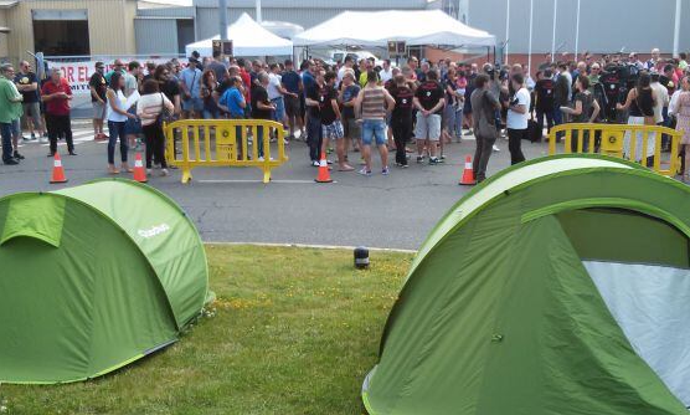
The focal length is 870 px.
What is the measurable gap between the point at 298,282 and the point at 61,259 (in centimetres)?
285

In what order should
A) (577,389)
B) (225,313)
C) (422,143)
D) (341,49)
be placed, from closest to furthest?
(577,389) < (225,313) < (422,143) < (341,49)

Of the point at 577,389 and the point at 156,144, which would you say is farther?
the point at 156,144

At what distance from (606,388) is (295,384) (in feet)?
7.27

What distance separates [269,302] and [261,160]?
7.09m

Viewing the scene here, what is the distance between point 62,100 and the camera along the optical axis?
16624 mm

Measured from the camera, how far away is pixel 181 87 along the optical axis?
17.7m

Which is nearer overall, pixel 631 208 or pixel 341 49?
pixel 631 208

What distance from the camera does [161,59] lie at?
29.4 metres

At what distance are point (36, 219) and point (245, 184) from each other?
8.28 metres

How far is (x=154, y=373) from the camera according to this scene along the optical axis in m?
6.46

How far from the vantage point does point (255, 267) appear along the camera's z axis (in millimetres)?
9369

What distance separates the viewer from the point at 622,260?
5.71 m

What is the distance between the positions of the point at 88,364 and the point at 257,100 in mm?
10749

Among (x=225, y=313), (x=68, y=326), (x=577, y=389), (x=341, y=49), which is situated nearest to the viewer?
(x=577, y=389)

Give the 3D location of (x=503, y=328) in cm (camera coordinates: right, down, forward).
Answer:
(97, 74, 523)

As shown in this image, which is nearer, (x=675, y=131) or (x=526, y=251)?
(x=526, y=251)

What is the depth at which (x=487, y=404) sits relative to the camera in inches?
203

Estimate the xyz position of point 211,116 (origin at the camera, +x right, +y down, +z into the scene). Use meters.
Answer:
(-2.69, -1.84, 17.61)

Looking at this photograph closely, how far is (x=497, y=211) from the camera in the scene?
5487 mm

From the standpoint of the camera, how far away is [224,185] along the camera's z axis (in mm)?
14618

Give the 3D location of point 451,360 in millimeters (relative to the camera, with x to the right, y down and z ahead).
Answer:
(660, 953, 5341)

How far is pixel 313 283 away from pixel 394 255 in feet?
4.62
